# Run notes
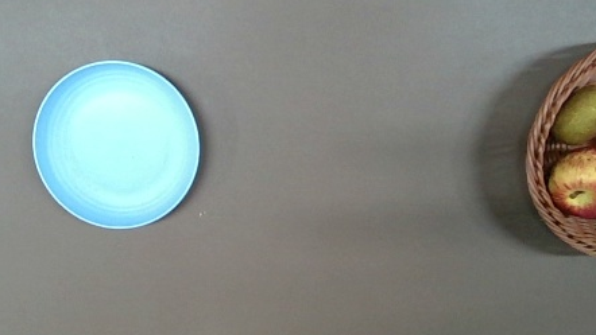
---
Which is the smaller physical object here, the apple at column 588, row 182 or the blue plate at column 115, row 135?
apple
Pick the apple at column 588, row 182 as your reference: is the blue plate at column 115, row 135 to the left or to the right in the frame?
left
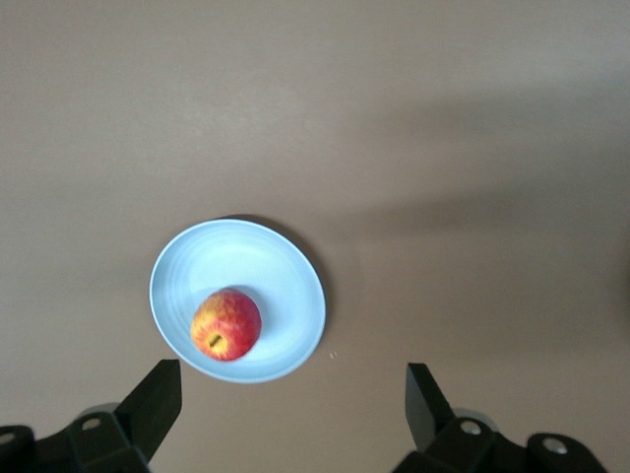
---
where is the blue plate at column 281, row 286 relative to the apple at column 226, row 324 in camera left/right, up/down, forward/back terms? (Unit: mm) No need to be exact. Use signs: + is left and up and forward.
[-50, 33, 49]
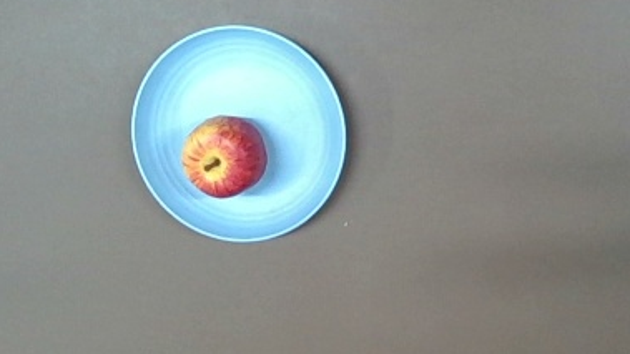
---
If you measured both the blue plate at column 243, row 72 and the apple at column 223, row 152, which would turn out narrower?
apple
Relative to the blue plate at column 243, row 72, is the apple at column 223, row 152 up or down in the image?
down
